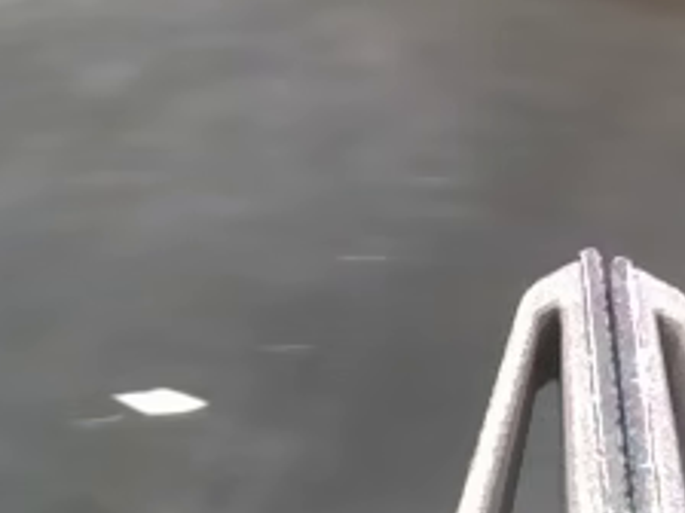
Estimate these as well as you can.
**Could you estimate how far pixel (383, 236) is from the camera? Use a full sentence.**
The estimated depth of pixel (383, 236) from the camera is 40.9 centimetres.

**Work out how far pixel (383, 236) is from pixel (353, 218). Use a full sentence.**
Measured in 3D, the distance from pixel (383, 236) to pixel (353, 218) is 1.7 centimetres.

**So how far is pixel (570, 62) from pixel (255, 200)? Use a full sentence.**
In the real scene, pixel (570, 62) and pixel (255, 200) are separated by 14.8 centimetres, point to point.

